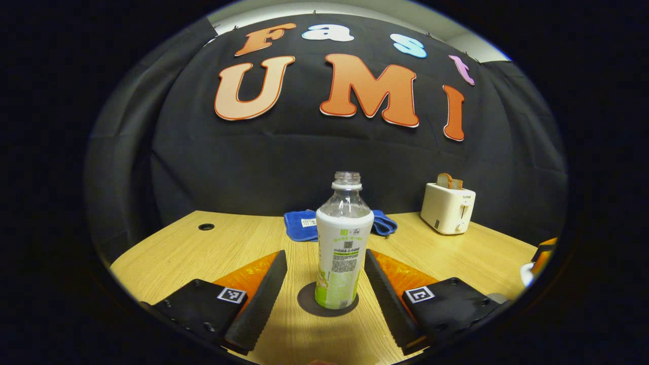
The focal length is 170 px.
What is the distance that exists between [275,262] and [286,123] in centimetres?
42.3

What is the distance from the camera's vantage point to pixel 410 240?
0.38 meters

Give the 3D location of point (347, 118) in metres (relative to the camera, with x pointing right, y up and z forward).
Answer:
(0.070, 0.223, 0.441)

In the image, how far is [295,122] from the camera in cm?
43.4

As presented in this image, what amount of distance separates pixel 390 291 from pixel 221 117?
0.60m

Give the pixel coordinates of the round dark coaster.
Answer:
(305, 301)

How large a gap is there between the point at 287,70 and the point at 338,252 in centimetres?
57.6

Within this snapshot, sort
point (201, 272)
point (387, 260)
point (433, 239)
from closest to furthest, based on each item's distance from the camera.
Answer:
point (387, 260) → point (201, 272) → point (433, 239)

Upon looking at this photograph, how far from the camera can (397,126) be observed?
0.46 m

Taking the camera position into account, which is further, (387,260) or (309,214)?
(309,214)

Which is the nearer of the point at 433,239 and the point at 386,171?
the point at 433,239

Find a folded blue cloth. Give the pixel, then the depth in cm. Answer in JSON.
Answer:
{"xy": [299, 224], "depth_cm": 45.7}

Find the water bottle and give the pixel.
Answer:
[340, 243]

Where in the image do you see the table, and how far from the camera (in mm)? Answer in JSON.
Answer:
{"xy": [203, 248], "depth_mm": 281}

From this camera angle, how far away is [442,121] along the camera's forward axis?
47.5 cm

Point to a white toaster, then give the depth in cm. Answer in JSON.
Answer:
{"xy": [448, 208], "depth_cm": 37.6}

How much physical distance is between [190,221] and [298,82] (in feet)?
2.02

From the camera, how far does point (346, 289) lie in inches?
5.46

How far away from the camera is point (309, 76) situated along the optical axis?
1.321 feet

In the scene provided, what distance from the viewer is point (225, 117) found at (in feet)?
1.34

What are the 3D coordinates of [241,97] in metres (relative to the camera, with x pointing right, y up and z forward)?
(-0.269, 0.325, 0.404)

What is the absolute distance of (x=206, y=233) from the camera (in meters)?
0.35
